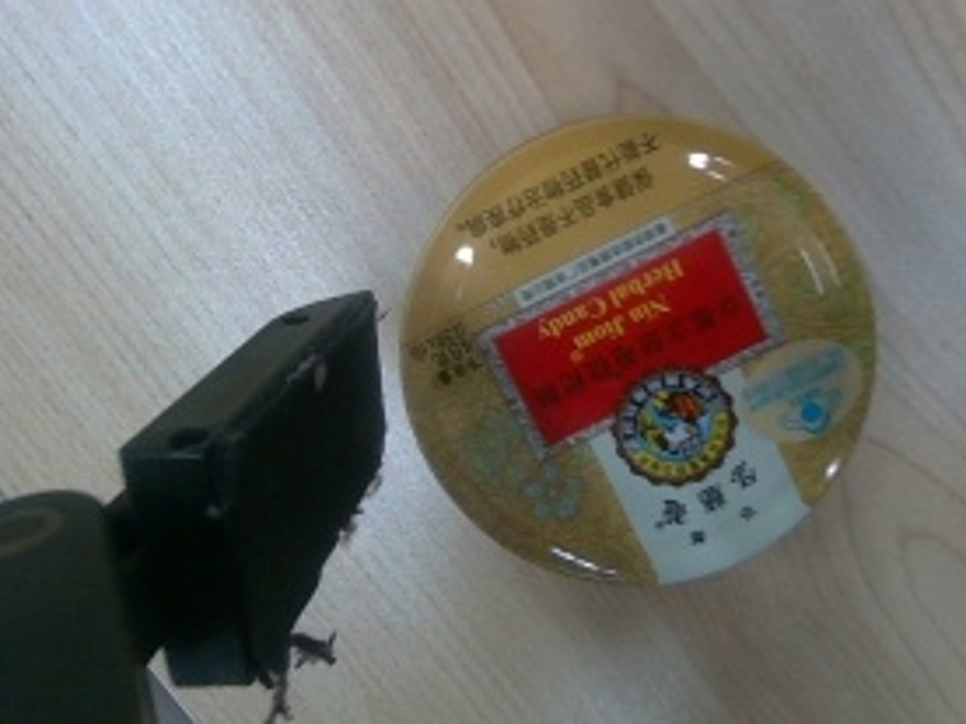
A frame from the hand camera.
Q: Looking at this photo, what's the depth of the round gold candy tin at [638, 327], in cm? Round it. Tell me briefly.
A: Roughly 11 cm.
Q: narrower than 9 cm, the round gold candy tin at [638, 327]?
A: Yes
